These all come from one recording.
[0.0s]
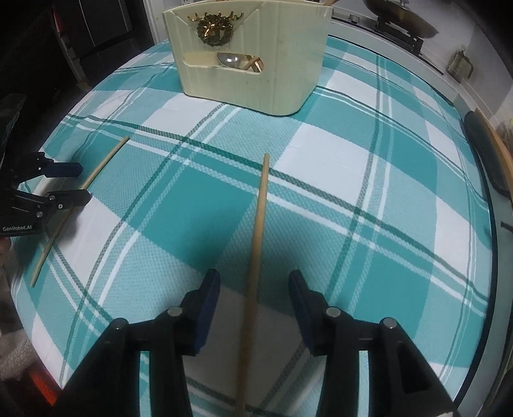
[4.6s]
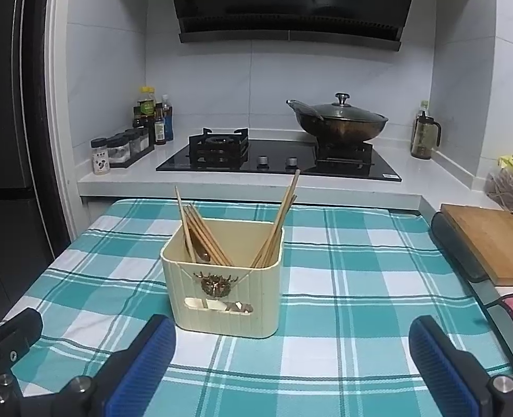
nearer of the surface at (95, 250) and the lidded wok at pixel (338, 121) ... The surface at (95, 250)
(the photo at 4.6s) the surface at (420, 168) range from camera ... 41.2in
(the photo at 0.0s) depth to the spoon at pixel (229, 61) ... 5.5in
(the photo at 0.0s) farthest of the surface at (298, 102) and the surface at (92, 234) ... The surface at (298, 102)
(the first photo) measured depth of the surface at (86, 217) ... 5.8in
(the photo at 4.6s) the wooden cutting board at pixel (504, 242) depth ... 20.0in
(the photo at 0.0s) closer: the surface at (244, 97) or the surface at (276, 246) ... The surface at (276, 246)
